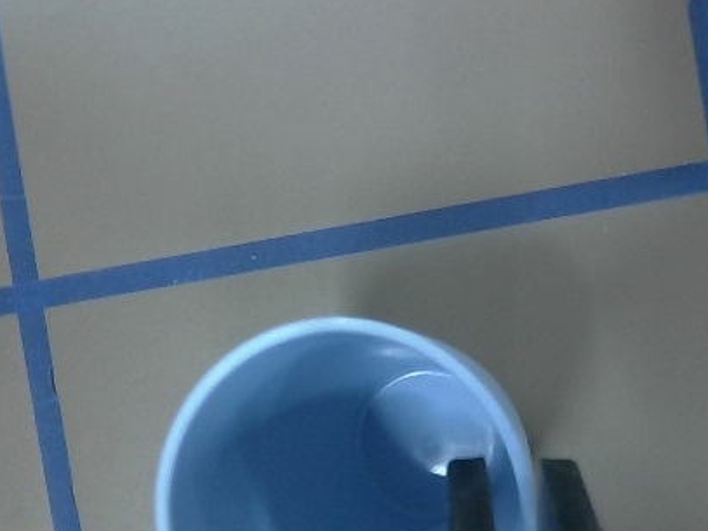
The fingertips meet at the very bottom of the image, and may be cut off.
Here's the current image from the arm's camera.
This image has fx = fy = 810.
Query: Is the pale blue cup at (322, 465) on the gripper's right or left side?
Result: Left!
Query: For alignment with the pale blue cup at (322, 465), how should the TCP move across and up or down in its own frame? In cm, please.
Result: 5.3 cm left, then 2.2 cm down.
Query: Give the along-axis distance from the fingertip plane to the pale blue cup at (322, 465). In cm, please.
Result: 7.8 cm.
